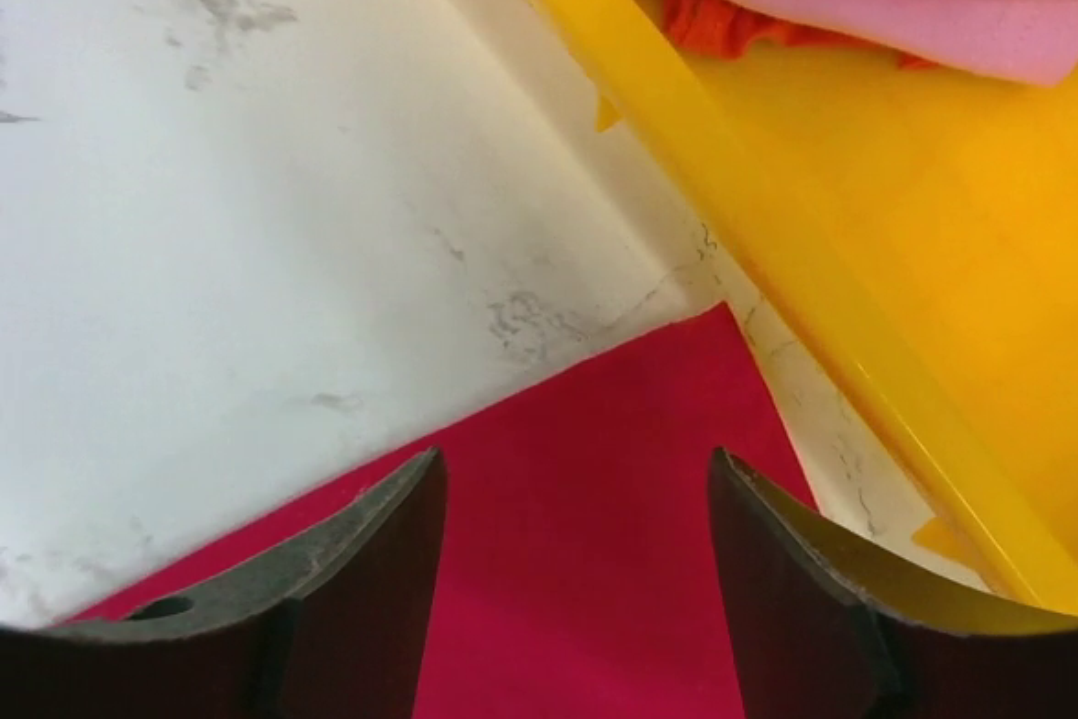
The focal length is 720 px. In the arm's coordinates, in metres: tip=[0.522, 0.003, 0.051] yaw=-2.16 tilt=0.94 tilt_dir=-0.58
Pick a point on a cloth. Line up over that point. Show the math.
Cloth: pixel (580, 683)
Where the gripper would land: (577, 464)
Offset right in the image ≈ 0.000 m
Offset up in the image ≈ -0.055 m
Image right, in the arm's axes = (cos(yaw), sin(yaw)) = (cos(-2.16), sin(-2.16)) = (-0.556, -0.831)
Image up, in the arm's axes = (-sin(yaw), cos(yaw)) = (0.831, -0.556)
Move = offset right × image right + offset up × image up = 0.000 × (-0.556, -0.831) + (-0.055) × (0.831, -0.556) = (-0.046, 0.031) m
Target = tip + move = (0.522, 0.003) + (-0.046, 0.031) = (0.476, 0.034) m
Length of the move = √((-0.046)² + 0.031²) = 0.055 m
Lined up already (within 0.02 m)? 0.055 ≥ 0.02, so no
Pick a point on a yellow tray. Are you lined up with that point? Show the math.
Yellow tray: pixel (959, 233)
Where the gripper would land: (577, 464)
Offset right in the image ≈ 0.098 m
Offset up in the image ≈ 0.057 m
Image right, in the arm's axes = (cos(yaw), sin(yaw)) = (cos(-2.16), sin(-2.16)) = (-0.556, -0.831)
Image up, in the arm's axes = (-sin(yaw), cos(yaw)) = (0.831, -0.556)
Move = offset right × image right + offset up × image up = 0.098 × (-0.556, -0.831) + 0.057 × (0.831, -0.556) = (-0.007, -0.113) m
Target = tip + move = (0.522, 0.003) + (-0.007, -0.113) = (0.515, -0.110) m
Length of the move = √((-0.007)² + (-0.113)²) = 0.113 m
Lined up (within 0.02 m)? 0.113 ≥ 0.02, so no
